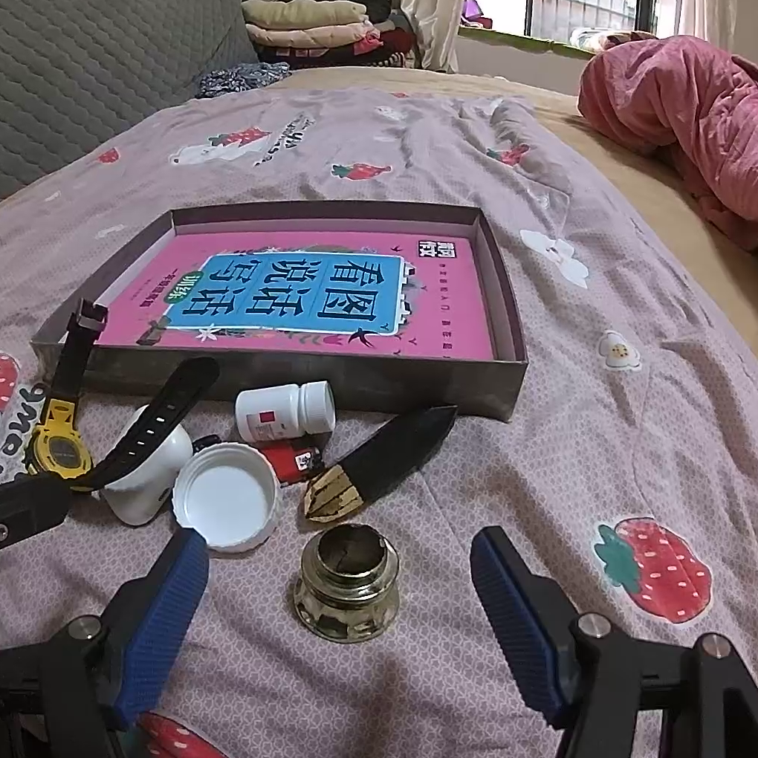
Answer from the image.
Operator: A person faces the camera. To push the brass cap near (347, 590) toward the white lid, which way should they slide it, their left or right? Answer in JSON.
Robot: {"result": "right"}
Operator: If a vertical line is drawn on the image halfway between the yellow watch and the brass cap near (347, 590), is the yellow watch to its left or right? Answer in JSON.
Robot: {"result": "left"}
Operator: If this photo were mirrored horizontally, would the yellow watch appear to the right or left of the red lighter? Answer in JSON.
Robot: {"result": "right"}
